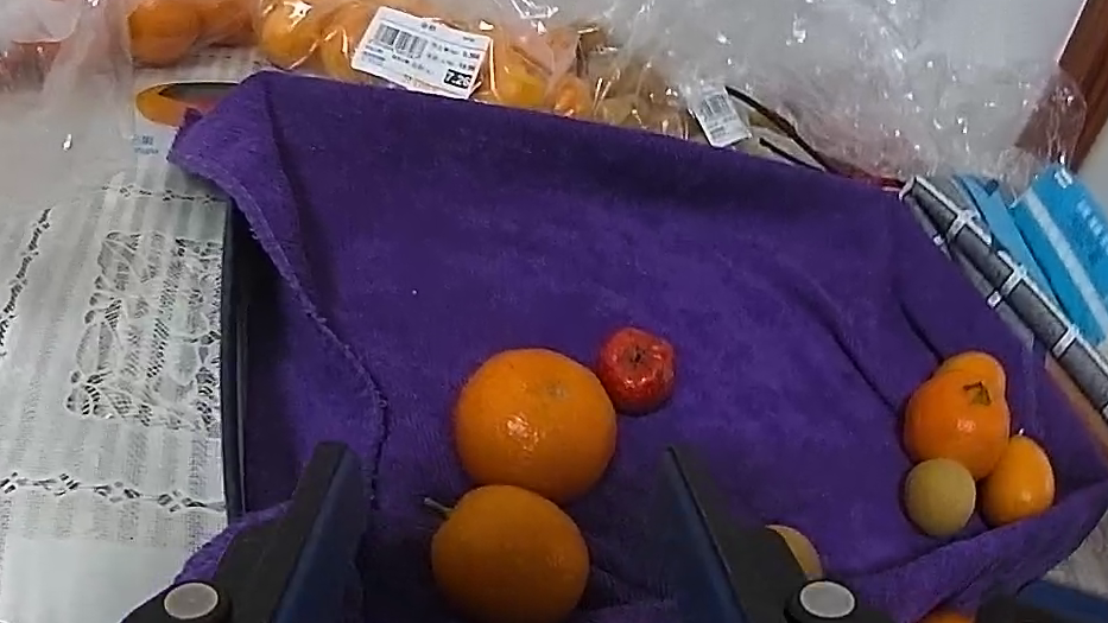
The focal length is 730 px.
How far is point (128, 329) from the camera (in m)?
0.183
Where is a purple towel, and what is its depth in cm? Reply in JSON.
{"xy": [431, 235], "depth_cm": 25.3}
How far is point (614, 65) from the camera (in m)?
0.369
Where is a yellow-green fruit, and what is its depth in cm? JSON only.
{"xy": [938, 491], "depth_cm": 20.5}
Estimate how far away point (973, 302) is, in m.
0.303
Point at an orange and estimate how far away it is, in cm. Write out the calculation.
Pixel: (536, 423)
Edge pixels: (456, 404), (615, 439)
Size in pixels = sqrt((615 - 456)^2 + (439 - 404)^2) = 163 px
Real size ≈ 4.0 cm
Depth = focal length * real size / size in pixels = 730 * 4.0 / 163 = 17.9 cm
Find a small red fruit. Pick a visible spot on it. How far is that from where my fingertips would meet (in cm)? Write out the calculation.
Where the fingertips would meet: pixel (507, 465), depth ≈ 13.1 cm
Small red fruit: pixel (635, 369), depth ≈ 20.7 cm
Ahead = object depth - fingertip depth = 20.7 - 13.1 = 7.6 cm
Right of the fingertips ≈ 3.7 cm
Down from the fingertips ≈ -0.8 cm
Distance = sqrt(ahead^2 + right^2 + down^2) = sqrt(7.6^2 + 3.7^2 + (-0.8)^2) = 8.5 cm
